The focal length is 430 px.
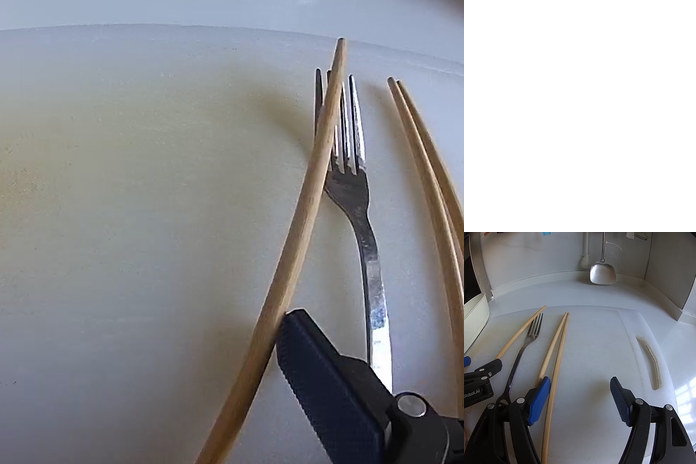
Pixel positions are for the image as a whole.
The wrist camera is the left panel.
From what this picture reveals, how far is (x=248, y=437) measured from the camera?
113 millimetres

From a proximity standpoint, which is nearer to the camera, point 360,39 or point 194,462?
point 194,462

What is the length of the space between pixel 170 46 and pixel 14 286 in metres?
0.131

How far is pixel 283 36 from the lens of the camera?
0.214 metres

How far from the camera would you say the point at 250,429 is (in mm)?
114

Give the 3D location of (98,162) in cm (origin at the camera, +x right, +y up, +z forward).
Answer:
(-4.7, 2.4, 14.4)

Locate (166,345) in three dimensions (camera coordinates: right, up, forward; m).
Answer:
(-0.017, -0.033, 0.120)

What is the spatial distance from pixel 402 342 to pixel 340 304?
2.9 cm

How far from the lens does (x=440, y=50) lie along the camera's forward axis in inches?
10.99

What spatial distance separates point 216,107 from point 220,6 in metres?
0.100

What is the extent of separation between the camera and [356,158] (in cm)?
17.2

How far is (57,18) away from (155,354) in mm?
180

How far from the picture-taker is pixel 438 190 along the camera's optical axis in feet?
0.583

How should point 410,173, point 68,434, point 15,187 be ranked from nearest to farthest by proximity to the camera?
1. point 68,434
2. point 15,187
3. point 410,173

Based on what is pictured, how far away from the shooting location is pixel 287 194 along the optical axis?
0.157 m

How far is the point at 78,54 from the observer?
170 millimetres
